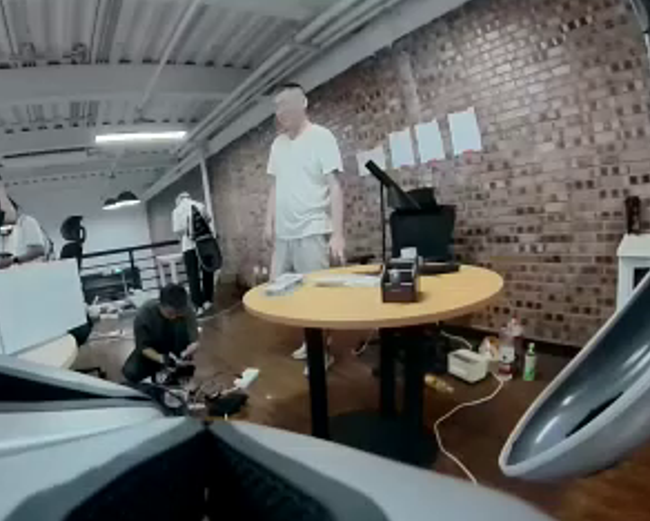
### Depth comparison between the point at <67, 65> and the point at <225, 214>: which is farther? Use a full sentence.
Of the point at <67, 65> and the point at <225, 214>, the one with the larger depth is the point at <225, 214>.

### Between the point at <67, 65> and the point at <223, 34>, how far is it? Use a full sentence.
The point at <223, 34> and the point at <67, 65> are 165cm apart.

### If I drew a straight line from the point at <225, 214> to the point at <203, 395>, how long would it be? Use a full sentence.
The actual distance between the point at <225, 214> and the point at <203, 395> is close to 385cm.

